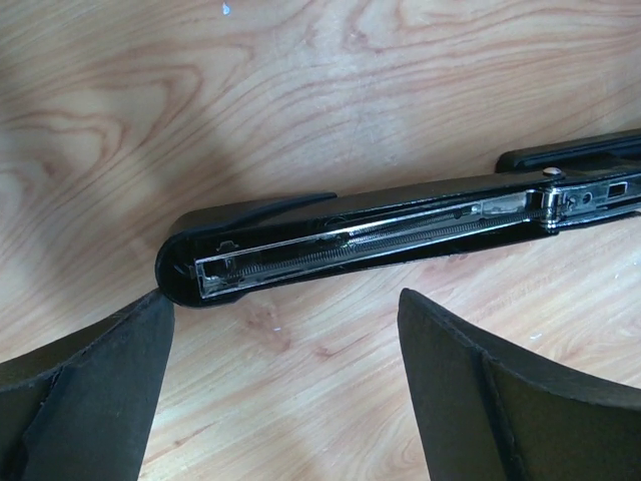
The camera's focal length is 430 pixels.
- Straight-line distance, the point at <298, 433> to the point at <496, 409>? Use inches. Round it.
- approximately 6 in
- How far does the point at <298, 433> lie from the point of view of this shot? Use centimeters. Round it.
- approximately 21 cm
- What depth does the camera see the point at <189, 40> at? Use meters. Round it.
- approximately 0.13 m
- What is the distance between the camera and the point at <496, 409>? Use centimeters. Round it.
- approximately 8 cm
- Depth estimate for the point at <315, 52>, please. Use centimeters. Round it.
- approximately 14 cm
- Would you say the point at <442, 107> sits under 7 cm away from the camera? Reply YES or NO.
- NO
